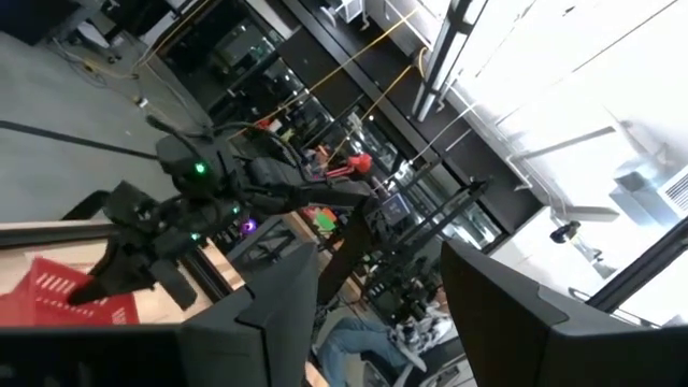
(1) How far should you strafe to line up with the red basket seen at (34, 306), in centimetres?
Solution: 33.2 centimetres to the left
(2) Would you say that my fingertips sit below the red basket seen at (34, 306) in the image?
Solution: no
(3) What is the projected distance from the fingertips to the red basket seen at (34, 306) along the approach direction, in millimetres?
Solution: 196 millimetres
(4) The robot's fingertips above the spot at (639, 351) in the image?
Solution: yes
